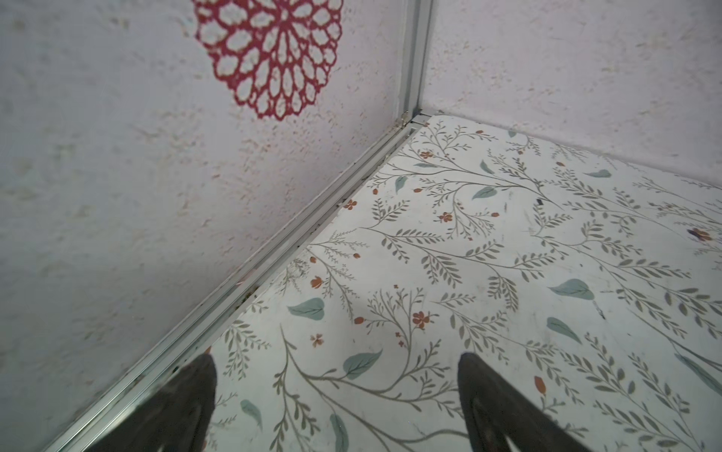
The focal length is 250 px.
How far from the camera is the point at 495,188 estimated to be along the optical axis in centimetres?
29.0

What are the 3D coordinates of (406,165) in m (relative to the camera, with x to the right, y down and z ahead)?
(0.086, -0.073, 0.333)

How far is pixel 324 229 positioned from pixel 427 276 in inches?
4.60

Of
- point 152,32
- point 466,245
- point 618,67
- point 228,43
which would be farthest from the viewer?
point 618,67

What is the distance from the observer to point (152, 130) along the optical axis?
192 millimetres

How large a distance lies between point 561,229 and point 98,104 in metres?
0.394

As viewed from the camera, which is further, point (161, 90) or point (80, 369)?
point (80, 369)

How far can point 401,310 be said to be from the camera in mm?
214

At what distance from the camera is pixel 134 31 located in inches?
6.41

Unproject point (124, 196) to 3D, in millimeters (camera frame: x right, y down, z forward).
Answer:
(-168, -21, 194)

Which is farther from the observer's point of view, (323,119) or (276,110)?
(323,119)

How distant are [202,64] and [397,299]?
0.792 ft

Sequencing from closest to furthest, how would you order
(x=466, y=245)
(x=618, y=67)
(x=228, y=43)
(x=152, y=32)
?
1. (x=152, y=32)
2. (x=228, y=43)
3. (x=466, y=245)
4. (x=618, y=67)

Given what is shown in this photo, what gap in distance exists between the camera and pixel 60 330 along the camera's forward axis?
19.6 cm

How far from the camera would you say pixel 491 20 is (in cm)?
33.4

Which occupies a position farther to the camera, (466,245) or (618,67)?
(618,67)

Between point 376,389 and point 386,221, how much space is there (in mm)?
152

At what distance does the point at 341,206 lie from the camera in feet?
0.980

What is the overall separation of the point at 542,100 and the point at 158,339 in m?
0.553

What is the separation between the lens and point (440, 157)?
33.7 centimetres

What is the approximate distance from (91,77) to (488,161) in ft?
1.261

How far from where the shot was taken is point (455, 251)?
24.5cm

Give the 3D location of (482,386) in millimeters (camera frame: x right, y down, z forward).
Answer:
(43, 46, 76)
